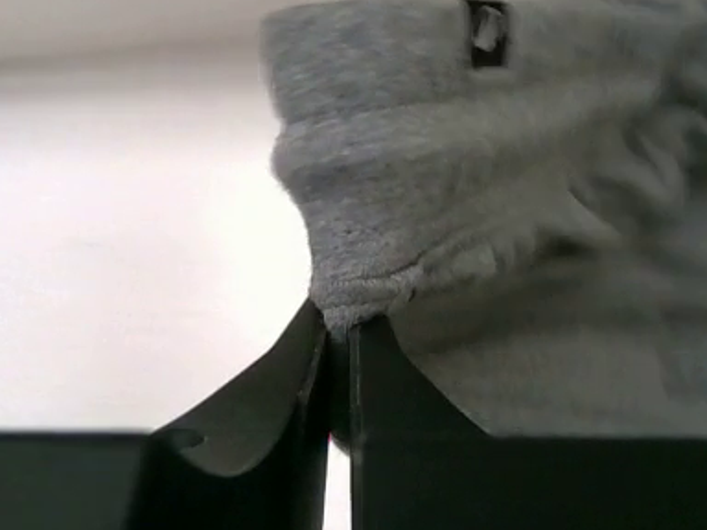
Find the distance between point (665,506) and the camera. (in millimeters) 32 mm
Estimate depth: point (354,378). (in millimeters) 96 mm
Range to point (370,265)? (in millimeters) 131 mm
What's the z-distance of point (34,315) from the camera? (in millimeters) 626 mm
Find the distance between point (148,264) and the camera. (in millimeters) 614 mm
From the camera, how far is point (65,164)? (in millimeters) 654 mm
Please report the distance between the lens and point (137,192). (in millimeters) 632 mm
